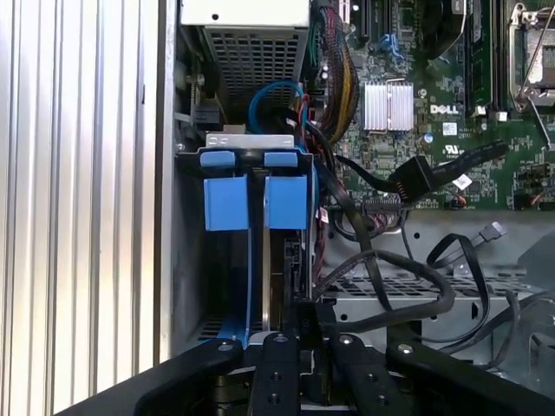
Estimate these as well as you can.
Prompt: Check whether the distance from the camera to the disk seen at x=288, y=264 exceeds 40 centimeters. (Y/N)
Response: N

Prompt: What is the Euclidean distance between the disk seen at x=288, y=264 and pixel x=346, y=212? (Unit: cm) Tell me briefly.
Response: Around 5.2 centimeters, point to point.

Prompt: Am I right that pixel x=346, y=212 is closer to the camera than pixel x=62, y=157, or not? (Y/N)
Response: Y

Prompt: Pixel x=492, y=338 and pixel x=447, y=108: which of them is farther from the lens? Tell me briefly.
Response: Pixel x=447, y=108, by depth.

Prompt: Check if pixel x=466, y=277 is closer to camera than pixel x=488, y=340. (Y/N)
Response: N

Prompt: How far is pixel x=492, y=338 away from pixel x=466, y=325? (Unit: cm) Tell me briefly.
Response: Estimated: 1.6 centimeters.

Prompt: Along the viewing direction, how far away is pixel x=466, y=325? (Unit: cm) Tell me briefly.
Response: Estimated at 22.8 centimeters.

